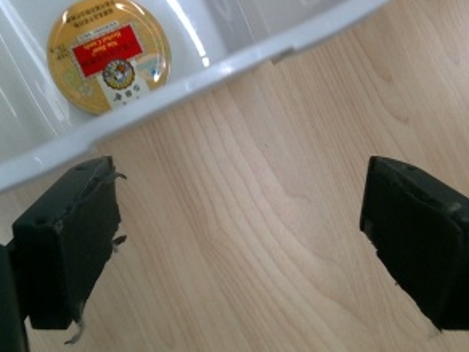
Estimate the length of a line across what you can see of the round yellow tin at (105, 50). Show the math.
Actual size ≈ 6.8 cm
Edge pixels: (53, 77), (159, 24)
Apparent size = √((159 - 53)² + (77 - 24)²) = 119 px
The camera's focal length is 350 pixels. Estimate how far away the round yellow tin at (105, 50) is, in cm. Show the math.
Depth = focal length × actual size / apparent size = 350 × 6.8 / 119 = 20.0 cm
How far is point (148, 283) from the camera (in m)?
0.234
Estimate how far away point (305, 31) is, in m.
0.118
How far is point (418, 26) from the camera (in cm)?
25.5
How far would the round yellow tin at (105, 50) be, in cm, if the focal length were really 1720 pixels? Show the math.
Depth = focal length × actual size / apparent size = 1720 × 6.8 / 119 = 98.3 cm
